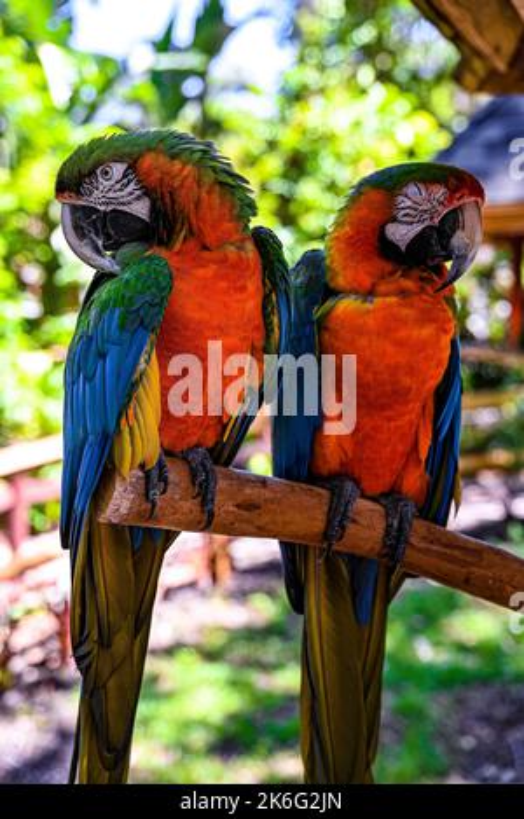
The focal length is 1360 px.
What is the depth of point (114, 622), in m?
1.38
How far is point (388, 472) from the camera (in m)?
1.58
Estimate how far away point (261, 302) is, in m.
1.43
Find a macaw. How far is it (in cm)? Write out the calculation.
Pixel: (130, 381)
Edges: (93, 779), (182, 135)
Size in pixels = √((182 − 93)² + (779 − 135)²) = 650 px
Actual size ≈ 66.0 cm
Depth = focal length × actual size ÷ size in pixels = 1360 × 66.0 ÷ 650 = 138.1 cm
